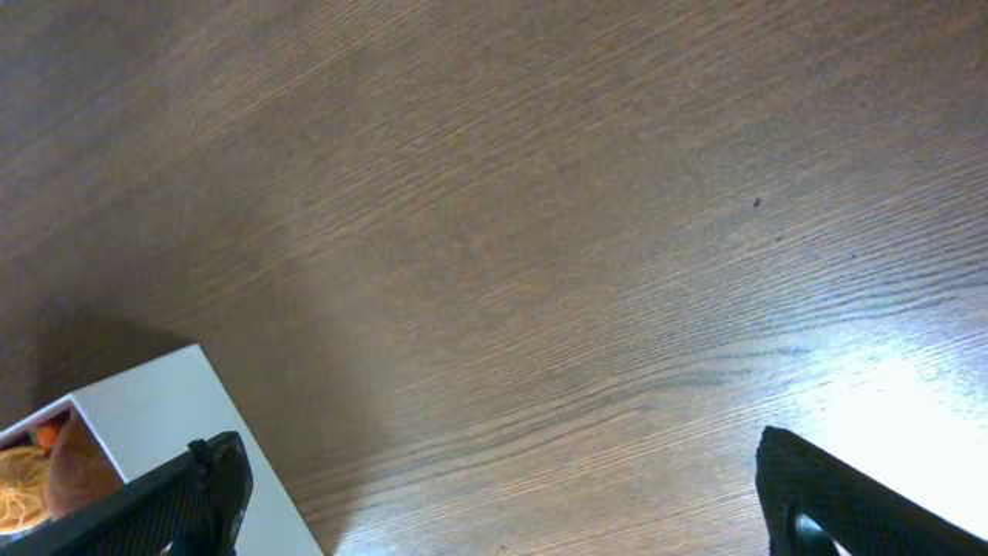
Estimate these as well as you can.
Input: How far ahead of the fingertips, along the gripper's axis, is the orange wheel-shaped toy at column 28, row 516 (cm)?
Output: 15.0 cm
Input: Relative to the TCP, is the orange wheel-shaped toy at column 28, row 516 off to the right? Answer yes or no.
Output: No
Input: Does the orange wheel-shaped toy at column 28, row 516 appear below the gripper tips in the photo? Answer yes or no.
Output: Yes
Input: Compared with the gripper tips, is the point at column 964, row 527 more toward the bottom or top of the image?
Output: Bottom
